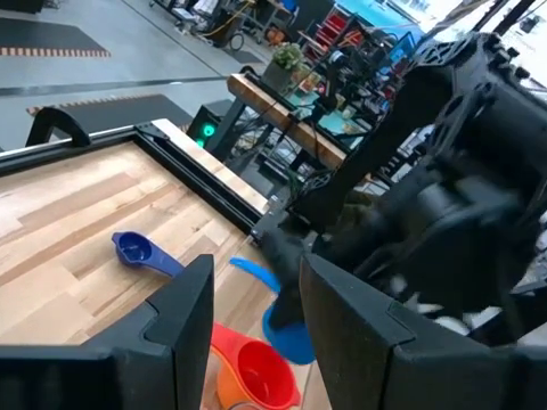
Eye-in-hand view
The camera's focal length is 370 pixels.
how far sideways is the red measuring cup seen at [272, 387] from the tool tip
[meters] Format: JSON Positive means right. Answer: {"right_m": 0.041}
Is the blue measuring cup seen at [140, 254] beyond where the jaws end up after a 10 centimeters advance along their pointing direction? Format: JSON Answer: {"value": true}
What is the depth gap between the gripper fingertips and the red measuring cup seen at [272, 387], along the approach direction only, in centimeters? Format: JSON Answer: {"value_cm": 23.3}
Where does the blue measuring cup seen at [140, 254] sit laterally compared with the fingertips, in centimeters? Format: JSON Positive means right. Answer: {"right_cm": -13.3}
